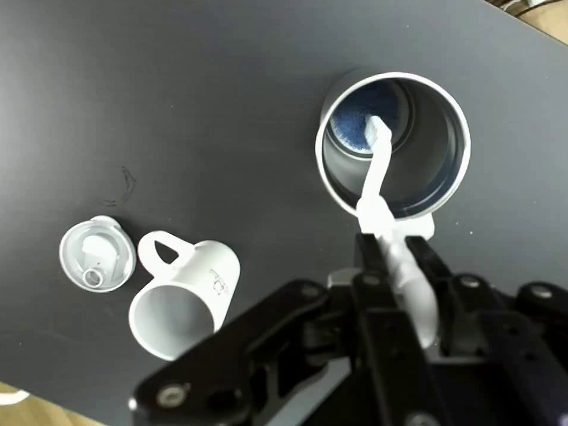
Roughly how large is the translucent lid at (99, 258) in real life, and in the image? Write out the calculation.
True span ≈ 8.6 cm
Edges: (77, 224), (118, 286)
Span in the image = sqrt((118 - 77)^2 + (286 - 224)^2) = 74 px
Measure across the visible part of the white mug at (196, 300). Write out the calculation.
True span ≈ 8.4 cm
Edges: (140, 290), (228, 307)
Span in the image = sqrt((228 - 140)^2 + (307 - 290)^2) = 90 px
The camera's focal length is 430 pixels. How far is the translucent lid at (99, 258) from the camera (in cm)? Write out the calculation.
Depth = focal length * true span / span in the image = 430 * 8.6 / 74 = 50.0 cm
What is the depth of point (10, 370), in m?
0.60
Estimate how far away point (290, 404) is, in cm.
11.1
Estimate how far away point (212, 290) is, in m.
0.41
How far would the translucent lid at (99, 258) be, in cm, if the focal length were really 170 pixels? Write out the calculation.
Depth = focal length * true span / span in the image = 170 * 8.6 / 74 = 19.8 cm
